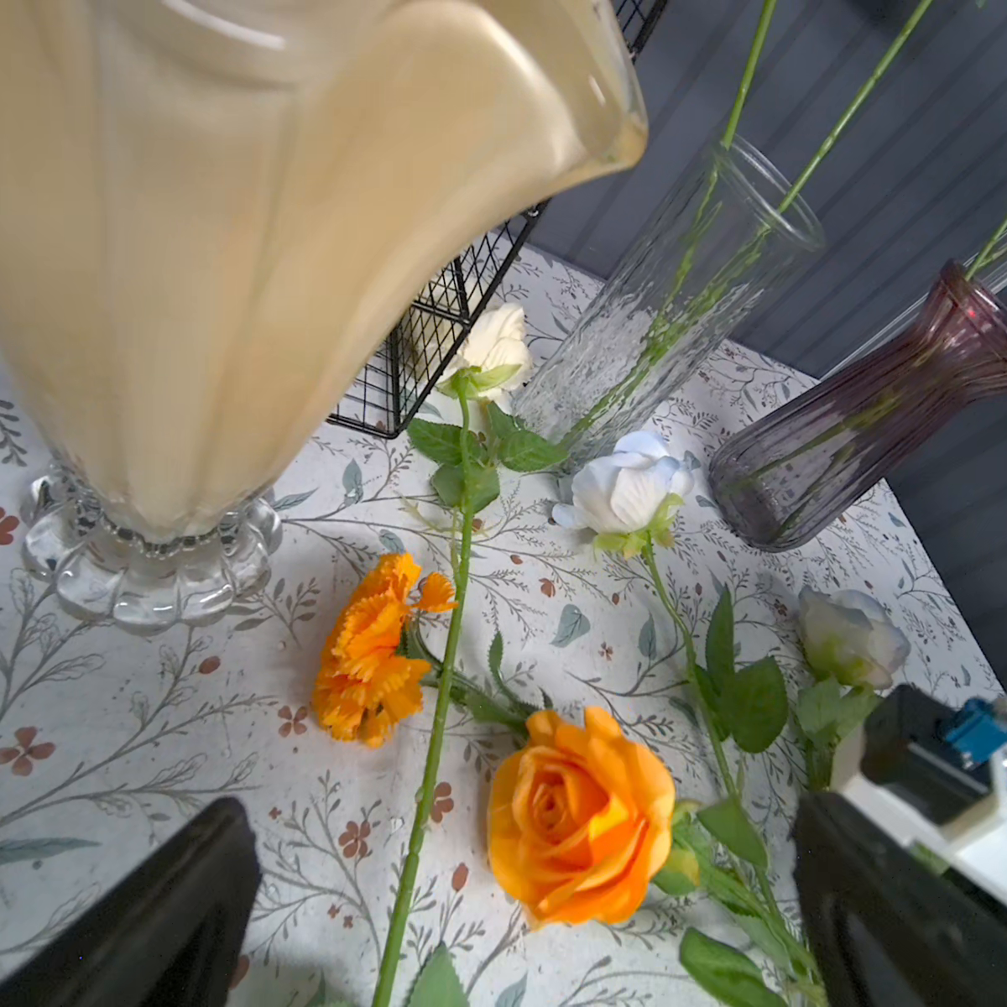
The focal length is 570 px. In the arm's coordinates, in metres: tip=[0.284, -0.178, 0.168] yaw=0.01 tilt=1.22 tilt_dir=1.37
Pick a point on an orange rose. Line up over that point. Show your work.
Orange rose: pixel (584, 795)
Spot straight below the gripper: (303, 917)
Offset right in the image ~ 0.072 m
Offset up in the image ~ 0.031 m
Image right, in the arm's axes = (cos(yaw), sin(yaw)) = (cos(0.01), sin(0.01)) = (1.000, 0.010)
Image up, in the arm's axes = (-sin(yaw), cos(yaw)) = (-0.010, 1.000)
Move = offset right * image right + offset up * image up = 0.072 * (1.000, 0.010) + 0.031 * (-0.010, 1.000) = (0.072, 0.032) m
Goal = tip + move = (0.284, -0.178) + (0.072, 0.032) = (0.356, -0.146) m
Length of the move = sqrt(0.072**2 + 0.032**2) = 0.079 m
Lined up before moving (within 0.02 m)? 0.079 >= 0.02, so no
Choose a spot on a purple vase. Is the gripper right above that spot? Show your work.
Purple vase: pixel (797, 466)
Spot straight below the gripper: (303, 917)
Offset right in the image ~ 0.293 m
Offset up in the image ~ 0.278 m
Image right, in the arm's axes = (cos(yaw), sin(yaw)) = (cos(0.01), sin(0.01)) = (1.000, 0.010)
Image up, in the arm's axes = (-sin(yaw), cos(yaw)) = (-0.010, 1.000)
Move = offset right * image right + offset up * image up = 0.293 * (1.000, 0.010) + 0.278 * (-0.010, 1.000) = (0.290, 0.281) m
Goal = tip + move = (0.284, -0.178) + (0.290, 0.281) = (0.574, 0.103) m
Length of the move = sqrt(0.290**2 + 0.281**2) = 0.404 m
Lined up (within 0.02 m)? 0.404 >= 0.02, so no
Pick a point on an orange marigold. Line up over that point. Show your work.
Orange marigold: pixel (366, 690)
Spot straight below the gripper: (303, 917)
Offset right in the image ~ 0.002 m
Offset up in the image ~ 0.067 m
Image right, in the arm's axes = (cos(yaw), sin(yaw)) = (cos(0.01), sin(0.01)) = (1.000, 0.010)
Image up, in the arm's axes = (-sin(yaw), cos(yaw)) = (-0.010, 1.000)
Move = offset right * image right + offset up * image up = 0.002 * (1.000, 0.010) + 0.067 * (-0.010, 1.000) = (0.001, 0.067) m
Goal = tip + move = (0.284, -0.178) + (0.001, 0.067) = (0.285, -0.111) m
Length of the move = sqrt(0.001**2 + 0.067**2) = 0.067 m
Lined up before moving (within 0.02 m)? 0.067 >= 0.02, so no
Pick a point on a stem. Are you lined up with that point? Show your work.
Stem: pixel (466, 526)
Spot straight below the gripper: (303, 917)
Offset right in the image ~ 0.041 m
Offset up in the image ~ 0.160 m
Image right, in the arm's axes = (cos(yaw), sin(yaw)) = (cos(0.01), sin(0.01)) = (1.000, 0.010)
Image up, in the arm's axes = (-sin(yaw), cos(yaw)) = (-0.010, 1.000)
Move = offset right * image right + offset up * image up = 0.041 * (1.000, 0.010) + 0.160 * (-0.010, 1.000) = (0.039, 0.160) m
Goal = tip + move = (0.284, -0.178) + (0.039, 0.160) = (0.323, -0.018) m
Length of the move = sqrt(0.039**2 + 0.160**2) = 0.165 m
Lined up (within 0.02 m)? 0.165 >= 0.02, so no
